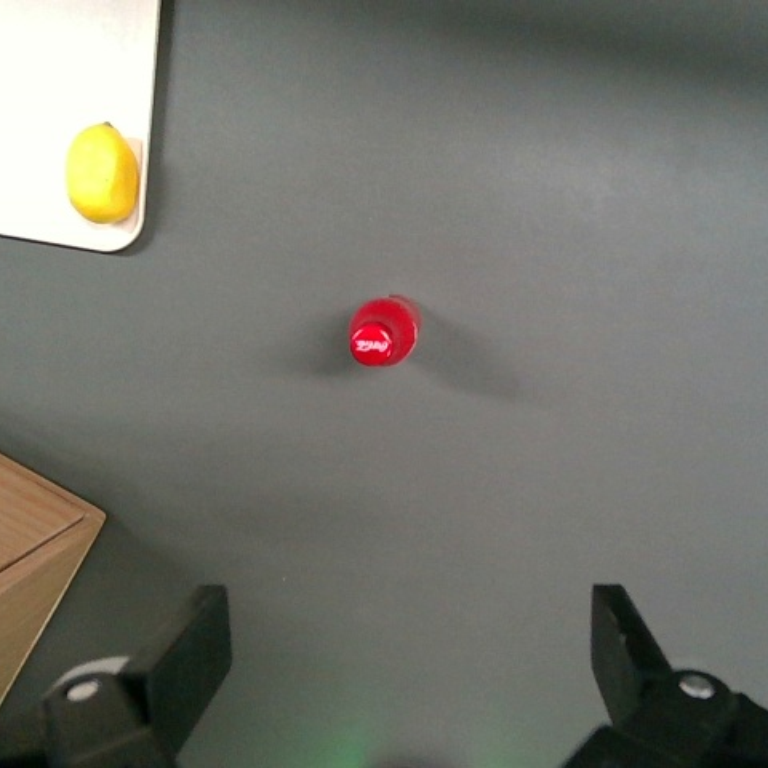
**Question:** Which side of centre would the tray near <20, 96> appear on in a copy of this photo wrongly mirrored left-to-right twice, right or left?
[a] right
[b] left
**Answer:** [b] left

**Question:** Claim one: the red bottle near <383, 335> sits left of the lemon. Claim two: the red bottle near <383, 335> sits right of the lemon. Which claim is true, the first claim or the second claim?
[a] the first claim
[b] the second claim
**Answer:** [b] the second claim

**Question:** To pan the camera from the red bottle near <383, 335> toward the lemon, which way should it turn, right or left?
[a] left
[b] right
**Answer:** [a] left

